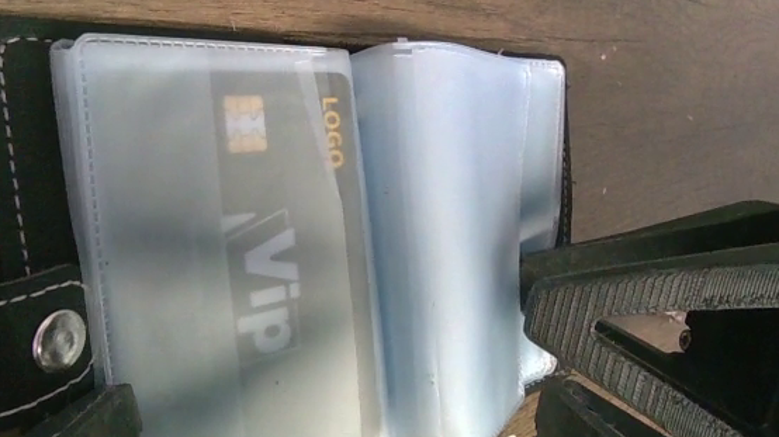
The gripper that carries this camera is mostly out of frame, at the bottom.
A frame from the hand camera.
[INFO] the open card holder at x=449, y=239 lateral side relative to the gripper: Right.
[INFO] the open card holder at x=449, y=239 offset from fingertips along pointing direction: 4.3 cm.
